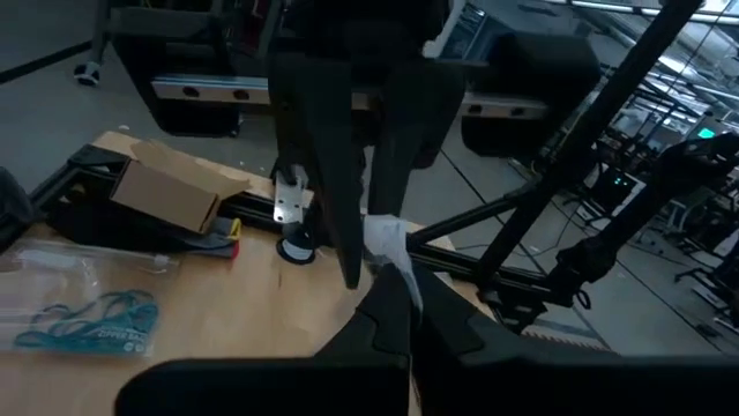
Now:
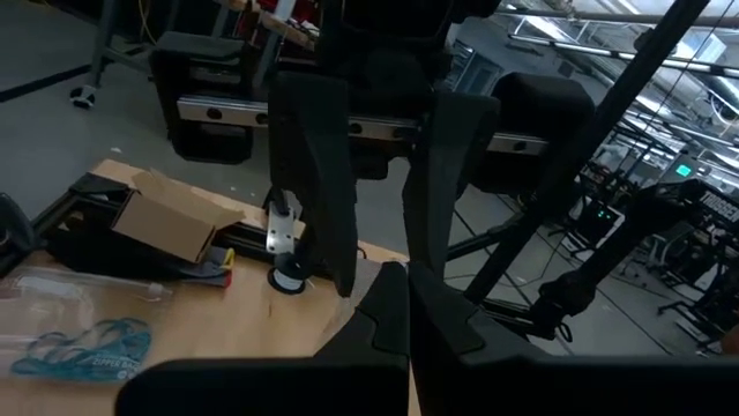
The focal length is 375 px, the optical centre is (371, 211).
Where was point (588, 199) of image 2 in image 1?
[604, 166]
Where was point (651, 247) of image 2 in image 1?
[670, 214]
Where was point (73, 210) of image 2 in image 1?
[74, 183]
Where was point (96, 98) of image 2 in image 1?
[100, 75]
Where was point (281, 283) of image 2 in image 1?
[290, 253]
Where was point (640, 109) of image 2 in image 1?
[662, 70]
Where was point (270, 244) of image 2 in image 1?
[278, 214]
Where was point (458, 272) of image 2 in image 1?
[470, 242]
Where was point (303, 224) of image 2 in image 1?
[311, 193]
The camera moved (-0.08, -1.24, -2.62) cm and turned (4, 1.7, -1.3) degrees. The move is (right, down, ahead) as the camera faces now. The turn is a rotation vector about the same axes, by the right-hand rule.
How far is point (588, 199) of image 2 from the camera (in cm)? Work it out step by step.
Same point in image 1: (604, 166)
Lens distortion: small
Without the rotation = (604, 166) rotated by (-4, -1.7, 1.3) degrees = (588, 198)
Parallax in y = 198 − 199 = -1 px, too small to triangulate
Depth ≈ 495.1 cm
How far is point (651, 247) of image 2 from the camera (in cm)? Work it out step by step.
Same point in image 1: (670, 214)
Lens distortion: small
Without the rotation = (670, 214) rotated by (-4, -1.7, 1.3) degrees = (653, 246)
Parallax in x = 653 − 651 = 2 px, too small to triangulate
Depth ≈ 524.3 cm
